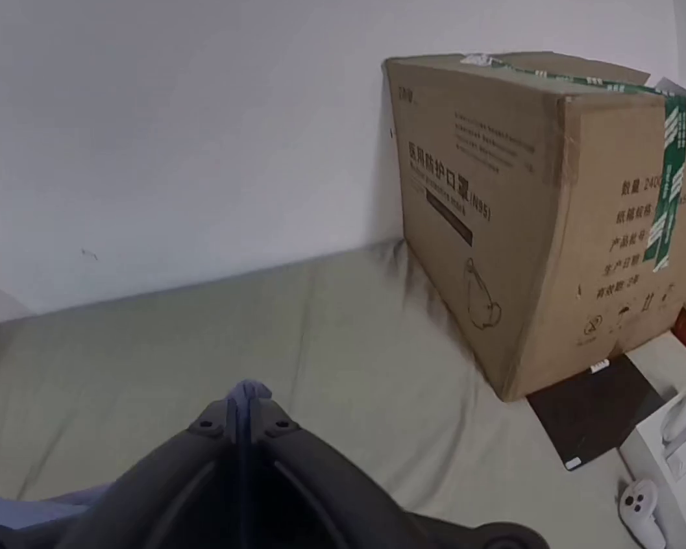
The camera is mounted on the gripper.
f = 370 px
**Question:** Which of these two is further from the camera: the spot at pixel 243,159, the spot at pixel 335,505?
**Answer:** The spot at pixel 243,159 is deeper.

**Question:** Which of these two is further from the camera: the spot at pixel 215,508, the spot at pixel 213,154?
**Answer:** The spot at pixel 213,154 is deeper.

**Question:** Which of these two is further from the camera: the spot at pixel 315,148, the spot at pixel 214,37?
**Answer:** The spot at pixel 315,148 is deeper.

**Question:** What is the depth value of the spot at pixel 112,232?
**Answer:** Maybe 34.9 in.

